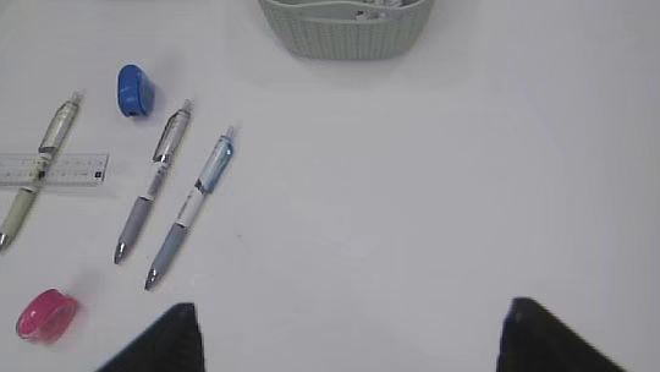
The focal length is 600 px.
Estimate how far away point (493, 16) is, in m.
0.55
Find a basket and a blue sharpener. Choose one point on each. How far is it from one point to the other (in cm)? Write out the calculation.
Basket: at (311, 6), depth: about 44.6 cm
Blue sharpener: at (135, 87), depth: about 49.8 cm
Difference across the image: about 15.7 cm
Depth difference = 49.8 - 44.6 = 5.2 cm
Straight-line distance = sqrt(difference across the image^2 + depth difference^2) = sqrt(15.7^2 + 5.2^2) = 16.5 cm
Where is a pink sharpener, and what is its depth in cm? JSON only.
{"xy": [50, 312], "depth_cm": 44.3}
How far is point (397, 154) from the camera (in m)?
0.51
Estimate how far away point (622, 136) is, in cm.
51.1
